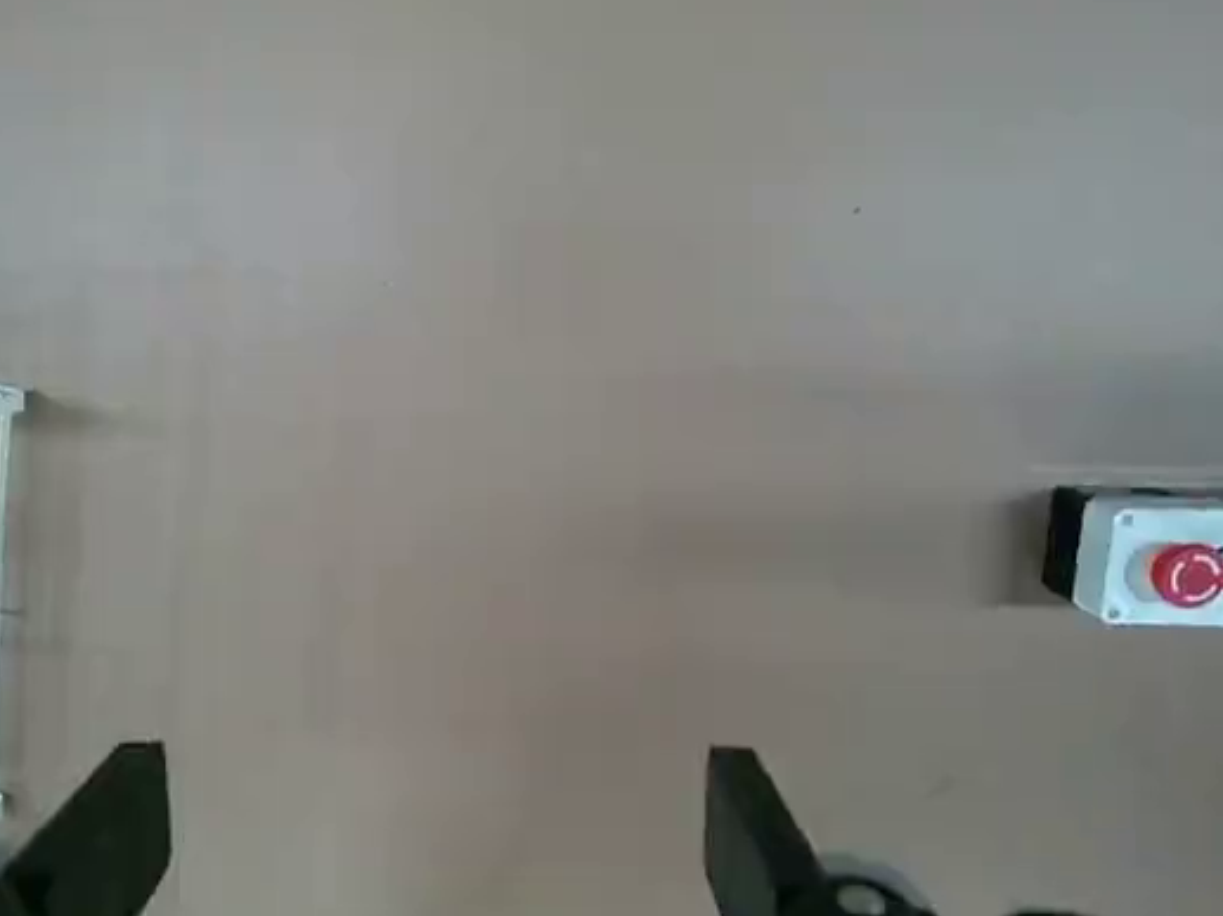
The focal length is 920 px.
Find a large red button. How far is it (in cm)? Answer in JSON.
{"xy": [1188, 573], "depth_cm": 52.3}
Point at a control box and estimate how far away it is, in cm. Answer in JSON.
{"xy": [1141, 557], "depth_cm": 53.4}
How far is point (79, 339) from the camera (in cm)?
59.6
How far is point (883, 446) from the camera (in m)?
0.59
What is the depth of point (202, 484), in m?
0.61
